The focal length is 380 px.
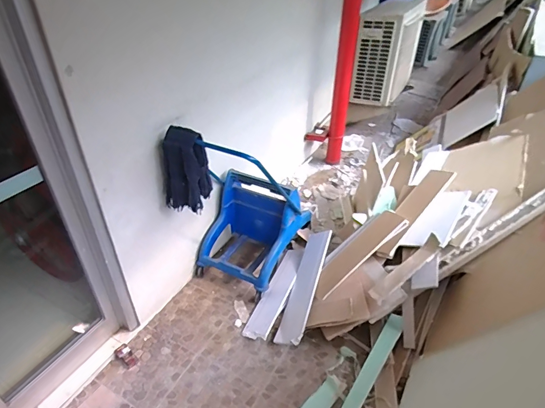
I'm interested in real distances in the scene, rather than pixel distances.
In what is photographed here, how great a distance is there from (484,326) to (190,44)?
166.4 centimetres

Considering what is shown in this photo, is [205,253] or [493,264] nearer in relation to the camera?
[493,264]

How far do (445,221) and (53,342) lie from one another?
1.936 metres

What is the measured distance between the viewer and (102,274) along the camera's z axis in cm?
152.5

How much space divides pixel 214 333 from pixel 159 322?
28.9 centimetres

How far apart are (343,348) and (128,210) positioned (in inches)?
44.98

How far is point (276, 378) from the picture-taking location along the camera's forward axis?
5.181 ft

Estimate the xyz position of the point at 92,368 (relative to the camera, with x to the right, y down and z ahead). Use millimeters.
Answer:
(-803, 735, 1557)

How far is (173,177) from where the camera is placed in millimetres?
1545

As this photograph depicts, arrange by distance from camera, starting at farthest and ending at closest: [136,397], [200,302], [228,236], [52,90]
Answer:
[228,236], [200,302], [136,397], [52,90]

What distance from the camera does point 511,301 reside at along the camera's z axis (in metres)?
1.390

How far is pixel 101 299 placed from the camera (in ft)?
5.200

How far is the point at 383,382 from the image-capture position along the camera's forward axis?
1513mm

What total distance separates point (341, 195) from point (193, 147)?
4.973 feet

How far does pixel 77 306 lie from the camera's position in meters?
1.937

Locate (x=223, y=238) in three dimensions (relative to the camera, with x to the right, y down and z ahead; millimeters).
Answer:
(-294, 205, 2196)

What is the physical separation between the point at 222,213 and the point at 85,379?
3.516ft

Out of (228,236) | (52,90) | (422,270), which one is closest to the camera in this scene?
(52,90)

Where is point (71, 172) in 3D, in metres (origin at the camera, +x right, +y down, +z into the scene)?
(-0.711, -0.110, 1.280)

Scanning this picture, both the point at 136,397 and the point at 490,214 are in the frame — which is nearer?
the point at 136,397

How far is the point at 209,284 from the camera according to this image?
204.4 cm

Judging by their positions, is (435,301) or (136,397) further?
(435,301)

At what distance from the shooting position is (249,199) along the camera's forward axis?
2174 millimetres
